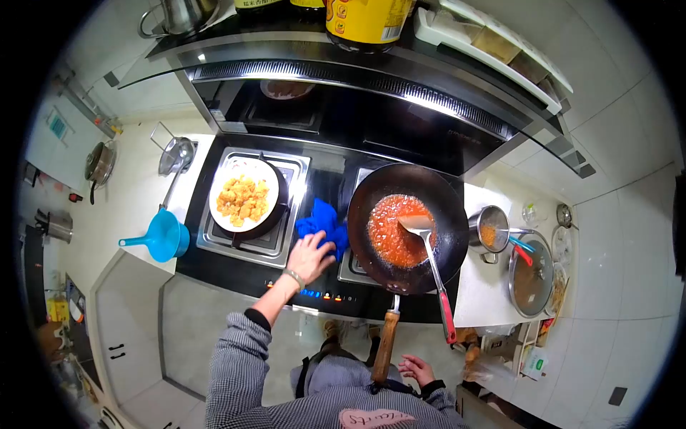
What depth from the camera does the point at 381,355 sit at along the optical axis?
0.392 metres

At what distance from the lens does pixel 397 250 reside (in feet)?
1.880

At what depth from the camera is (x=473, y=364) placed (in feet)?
2.967

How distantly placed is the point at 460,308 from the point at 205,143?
102.8 centimetres

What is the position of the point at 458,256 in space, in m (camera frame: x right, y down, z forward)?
(0.268, 0.080, 0.524)

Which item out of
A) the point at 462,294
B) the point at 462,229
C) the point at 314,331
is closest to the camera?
the point at 462,229

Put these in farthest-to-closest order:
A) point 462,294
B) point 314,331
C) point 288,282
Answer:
point 314,331, point 462,294, point 288,282

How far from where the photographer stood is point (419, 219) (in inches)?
22.90

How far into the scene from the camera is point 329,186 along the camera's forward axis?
63.0 cm

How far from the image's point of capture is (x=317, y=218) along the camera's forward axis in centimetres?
59.8

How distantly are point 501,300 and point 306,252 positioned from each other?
27.33 inches

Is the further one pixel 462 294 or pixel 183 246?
pixel 462 294

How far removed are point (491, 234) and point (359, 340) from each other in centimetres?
101.1

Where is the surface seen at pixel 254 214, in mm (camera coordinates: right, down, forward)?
(-257, -30, 523)

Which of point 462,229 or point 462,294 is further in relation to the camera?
point 462,294

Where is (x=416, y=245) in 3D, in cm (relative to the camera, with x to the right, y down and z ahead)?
(16.6, 5.2, 58.2)

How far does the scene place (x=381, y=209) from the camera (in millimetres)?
585

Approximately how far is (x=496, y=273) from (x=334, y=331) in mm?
1006

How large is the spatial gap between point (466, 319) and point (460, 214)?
356 millimetres

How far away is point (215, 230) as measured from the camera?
0.568 metres

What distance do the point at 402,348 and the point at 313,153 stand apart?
1343 mm

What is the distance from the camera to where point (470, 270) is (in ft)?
2.110

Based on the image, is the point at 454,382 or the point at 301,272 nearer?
the point at 301,272
